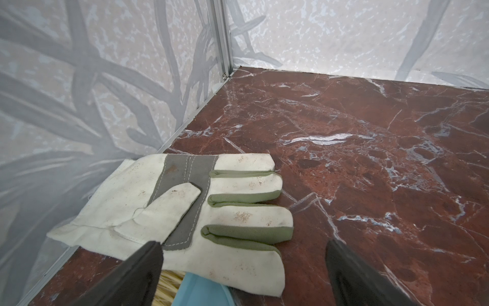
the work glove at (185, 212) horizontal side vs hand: Left
